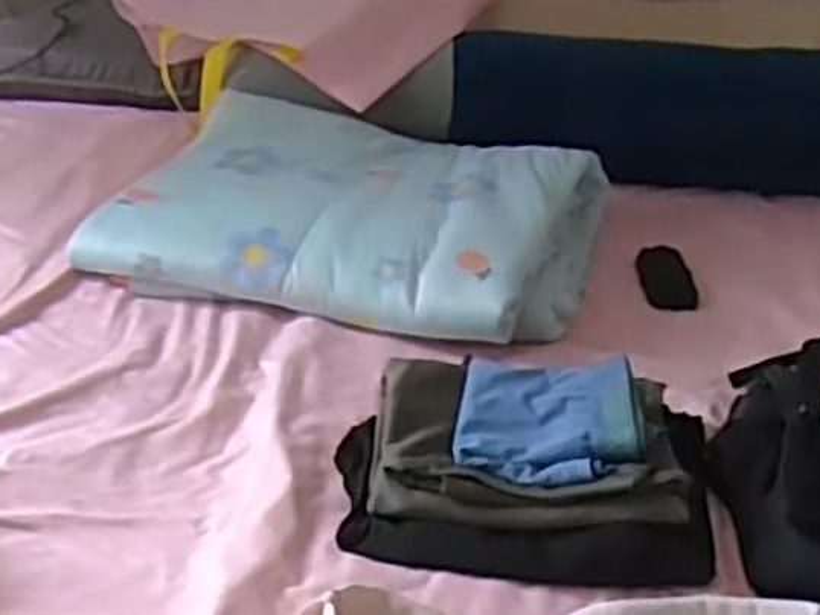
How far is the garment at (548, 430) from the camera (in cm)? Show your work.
Opposite edges: (454, 425), (644, 423)
Actual span ≈ 15.4 cm
Apparent span = √((644 - 454)² + (425 - 423)²) = 190 px
Focal length ≈ 1080 px
Distance from the camera = focal length · actual span / apparent span = 1080 · 15.4 / 190 = 87.5 cm
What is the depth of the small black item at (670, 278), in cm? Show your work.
Opposite edges: (665, 245), (665, 310)
Actual span ≈ 7.2 cm
Apparent span = 310 - 245 = 65 px
Distance from the camera = focal length · actual span / apparent span = 1080 · 7.2 / 65 = 119.6 cm
